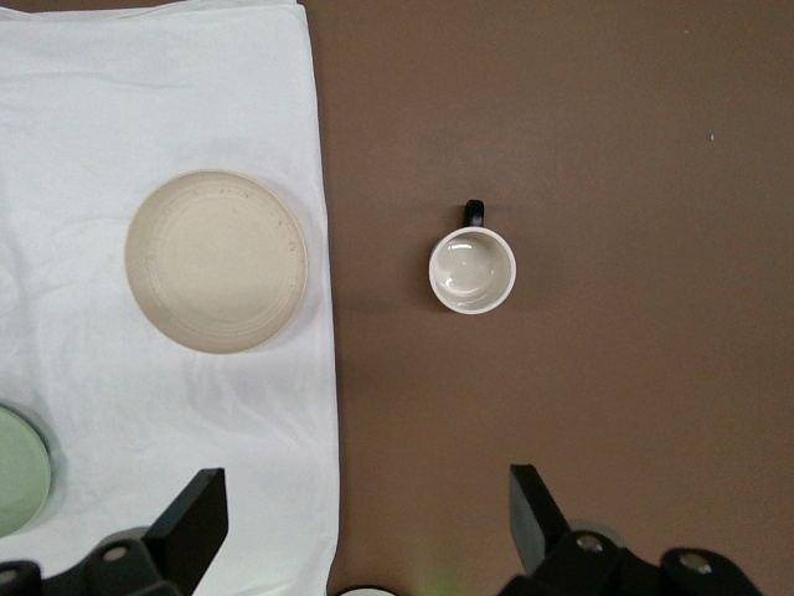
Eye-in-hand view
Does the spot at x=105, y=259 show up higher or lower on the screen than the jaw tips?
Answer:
In the photo, the spot at x=105, y=259 appears higher than the jaw tips.
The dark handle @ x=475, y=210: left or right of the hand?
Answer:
Looks like right.
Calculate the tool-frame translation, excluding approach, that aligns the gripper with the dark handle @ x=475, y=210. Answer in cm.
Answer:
Move the gripper 10.2 centimetres to the right and 11.7 centimetres up.
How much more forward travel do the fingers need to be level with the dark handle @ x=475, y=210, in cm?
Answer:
40.8 centimetres ahead.
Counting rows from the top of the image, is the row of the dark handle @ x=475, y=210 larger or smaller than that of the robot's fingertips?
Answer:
The row number is smaller for the dark handle @ x=475, y=210.
